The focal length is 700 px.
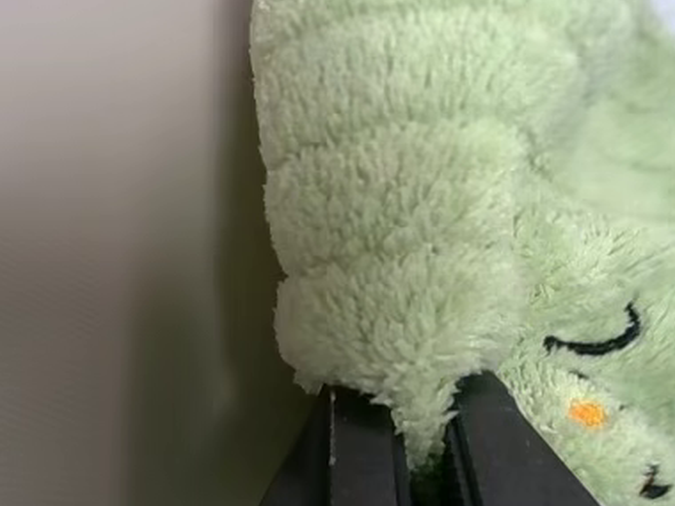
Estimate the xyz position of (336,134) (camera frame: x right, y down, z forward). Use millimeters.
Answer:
(0, -14, 84)

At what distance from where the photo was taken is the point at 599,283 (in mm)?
114

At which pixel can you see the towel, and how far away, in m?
(452, 187), 0.079 m

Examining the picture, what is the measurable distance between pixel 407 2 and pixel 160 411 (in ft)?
0.201

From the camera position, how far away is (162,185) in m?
0.102

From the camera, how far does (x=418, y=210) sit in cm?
7.8

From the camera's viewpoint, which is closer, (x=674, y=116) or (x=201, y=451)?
(x=201, y=451)

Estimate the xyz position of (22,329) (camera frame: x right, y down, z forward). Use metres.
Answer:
(-0.038, 0.009, 0.083)

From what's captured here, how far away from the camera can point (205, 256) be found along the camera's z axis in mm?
104

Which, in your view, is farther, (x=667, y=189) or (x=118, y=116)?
(x=667, y=189)

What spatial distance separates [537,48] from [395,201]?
0.033 metres

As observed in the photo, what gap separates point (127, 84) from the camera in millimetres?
103

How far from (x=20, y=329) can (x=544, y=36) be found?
0.253 ft

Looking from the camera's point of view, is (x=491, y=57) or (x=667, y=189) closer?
(x=491, y=57)

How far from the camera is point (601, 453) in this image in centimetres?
10.0

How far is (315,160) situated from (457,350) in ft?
0.091

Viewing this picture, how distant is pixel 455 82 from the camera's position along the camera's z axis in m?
0.085

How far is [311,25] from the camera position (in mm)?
90
